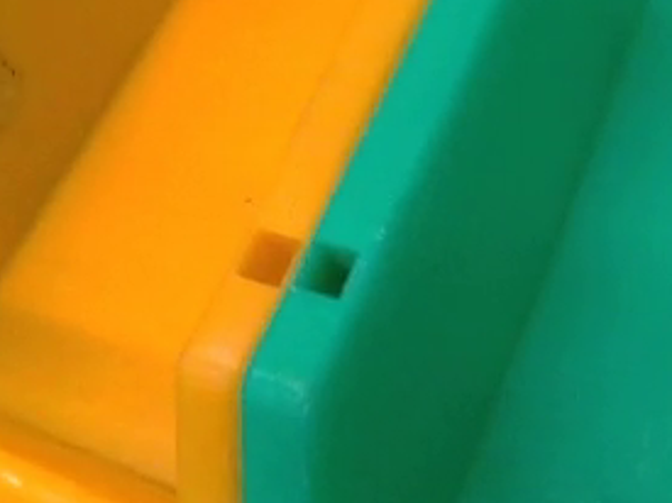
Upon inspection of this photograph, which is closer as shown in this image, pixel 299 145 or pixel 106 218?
pixel 299 145

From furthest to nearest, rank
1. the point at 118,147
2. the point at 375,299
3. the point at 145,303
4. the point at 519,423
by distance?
the point at 118,147
the point at 145,303
the point at 519,423
the point at 375,299

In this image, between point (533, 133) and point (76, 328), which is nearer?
point (533, 133)

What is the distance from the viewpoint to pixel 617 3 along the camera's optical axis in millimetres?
190

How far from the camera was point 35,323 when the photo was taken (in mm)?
230

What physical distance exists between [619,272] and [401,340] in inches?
2.92

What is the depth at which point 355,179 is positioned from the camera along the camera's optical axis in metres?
0.126

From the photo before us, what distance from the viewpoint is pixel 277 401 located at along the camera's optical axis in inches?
4.62

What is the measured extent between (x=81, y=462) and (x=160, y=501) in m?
0.025

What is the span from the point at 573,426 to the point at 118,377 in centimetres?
9.8

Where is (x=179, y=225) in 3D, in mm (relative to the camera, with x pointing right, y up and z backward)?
(-35, 6, -229)

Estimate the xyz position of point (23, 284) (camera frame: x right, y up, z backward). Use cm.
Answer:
(-7.0, -0.7, -23.5)

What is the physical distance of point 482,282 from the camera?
15.7cm

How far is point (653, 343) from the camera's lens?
0.592 ft

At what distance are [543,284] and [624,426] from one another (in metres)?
0.033

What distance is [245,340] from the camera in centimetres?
12.2

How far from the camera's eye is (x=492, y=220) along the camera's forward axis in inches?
6.07

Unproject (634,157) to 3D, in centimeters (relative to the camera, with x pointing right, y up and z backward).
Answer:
(6.3, 2.0, -19.8)

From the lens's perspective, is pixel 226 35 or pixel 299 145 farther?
pixel 226 35

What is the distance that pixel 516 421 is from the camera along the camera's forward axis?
18.2 cm

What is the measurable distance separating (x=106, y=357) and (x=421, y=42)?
11.8 centimetres

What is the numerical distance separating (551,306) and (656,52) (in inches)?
2.56

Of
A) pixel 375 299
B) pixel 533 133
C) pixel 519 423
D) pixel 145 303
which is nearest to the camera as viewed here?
pixel 375 299
